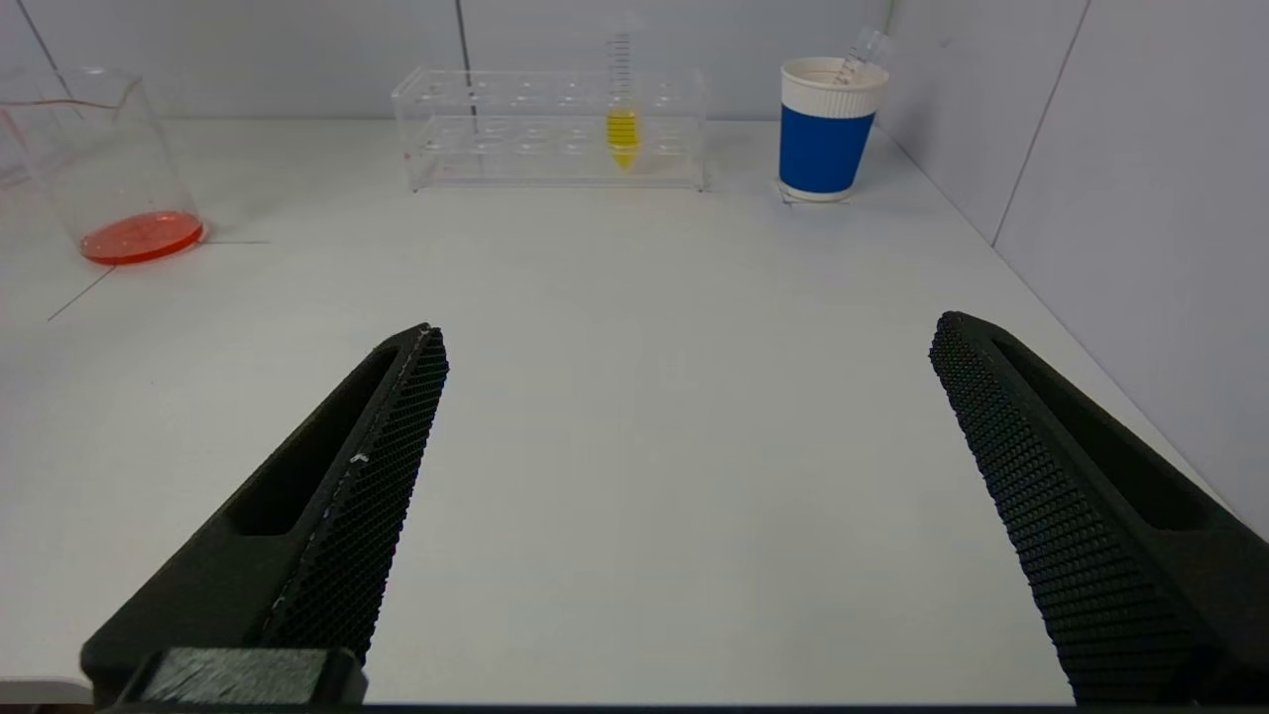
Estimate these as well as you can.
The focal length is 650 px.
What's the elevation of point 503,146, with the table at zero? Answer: 2.4 centimeters.
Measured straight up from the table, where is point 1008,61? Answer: 10.8 centimeters.
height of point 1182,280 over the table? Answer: 6.3 centimeters.
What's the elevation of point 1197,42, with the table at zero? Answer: 15.0 centimeters.
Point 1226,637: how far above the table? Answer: 15.6 centimeters.
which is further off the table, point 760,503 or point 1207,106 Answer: Point 1207,106.
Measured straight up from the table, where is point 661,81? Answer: 3.6 centimeters.
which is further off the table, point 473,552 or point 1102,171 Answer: Point 1102,171.
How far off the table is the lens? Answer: 21.6 centimeters.
